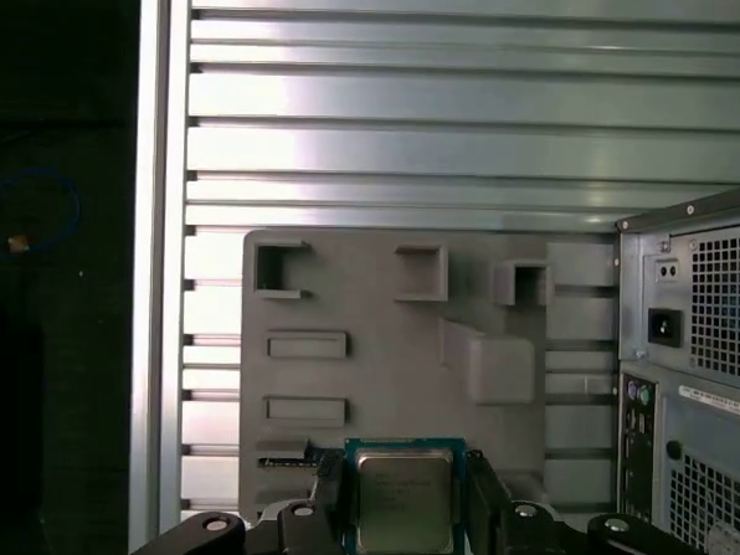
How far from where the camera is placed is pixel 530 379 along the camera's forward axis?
0.21 meters

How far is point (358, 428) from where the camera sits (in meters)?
0.35

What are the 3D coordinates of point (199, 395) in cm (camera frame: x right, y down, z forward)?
(-12.4, 8.6, 35.8)

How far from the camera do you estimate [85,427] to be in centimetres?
119.3

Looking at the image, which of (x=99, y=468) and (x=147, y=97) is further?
(x=99, y=468)

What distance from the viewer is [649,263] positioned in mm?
338

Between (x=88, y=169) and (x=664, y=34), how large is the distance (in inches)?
49.15

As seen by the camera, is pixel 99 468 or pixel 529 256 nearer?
pixel 529 256

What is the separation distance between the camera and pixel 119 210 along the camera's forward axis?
3.963 feet

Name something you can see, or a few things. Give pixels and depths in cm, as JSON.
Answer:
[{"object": "cpu", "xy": [405, 497], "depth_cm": 14.7}, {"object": "grey fixture plate", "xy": [389, 350], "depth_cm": 35.0}]

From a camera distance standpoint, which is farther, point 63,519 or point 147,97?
point 63,519

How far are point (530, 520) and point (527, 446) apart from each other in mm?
266

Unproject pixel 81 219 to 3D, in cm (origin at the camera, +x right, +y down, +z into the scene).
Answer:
(-70.9, -14.3, 120.7)

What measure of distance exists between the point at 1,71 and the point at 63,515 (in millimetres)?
1096

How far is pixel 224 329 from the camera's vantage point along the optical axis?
0.36 meters

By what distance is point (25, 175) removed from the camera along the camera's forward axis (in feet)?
3.96

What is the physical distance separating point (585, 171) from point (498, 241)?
0.09 metres

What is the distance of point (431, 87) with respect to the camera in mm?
361
